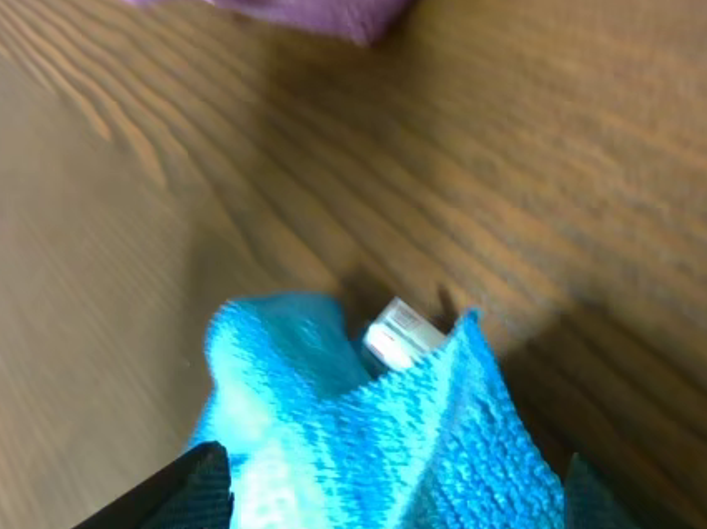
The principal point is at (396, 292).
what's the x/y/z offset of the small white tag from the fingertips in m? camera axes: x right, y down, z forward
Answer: (0.003, -0.021, 0.074)
